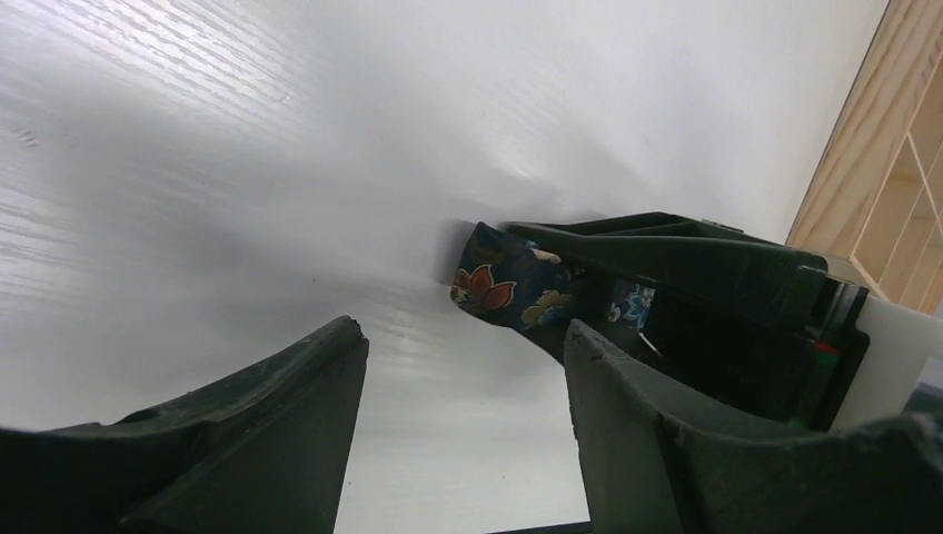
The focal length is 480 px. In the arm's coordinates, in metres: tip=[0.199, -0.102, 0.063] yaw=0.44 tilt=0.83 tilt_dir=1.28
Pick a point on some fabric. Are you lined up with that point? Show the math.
Fabric: pixel (518, 288)
Spot straight below the gripper: (382, 278)
Offset right in the picture ≈ 0.040 m
Offset up in the picture ≈ -0.002 m
Picture right, in the arm's axes = (cos(yaw), sin(yaw)) = (cos(0.44), sin(0.44)) = (0.905, 0.426)
Picture up, in the arm's axes = (-sin(yaw), cos(yaw)) = (-0.426, 0.905)
Move = offset right * picture right + offset up * picture up = 0.040 * (0.905, 0.426) + (-0.002) * (-0.426, 0.905) = (0.037, 0.015) m
Target = tip + move = (0.199, -0.102) + (0.037, 0.015) = (0.236, -0.087) m
Distance to move = sqrt(0.037^2 + 0.015^2) = 0.040 m
Lined up (within 0.02 m)? 0.040 >= 0.02, so no
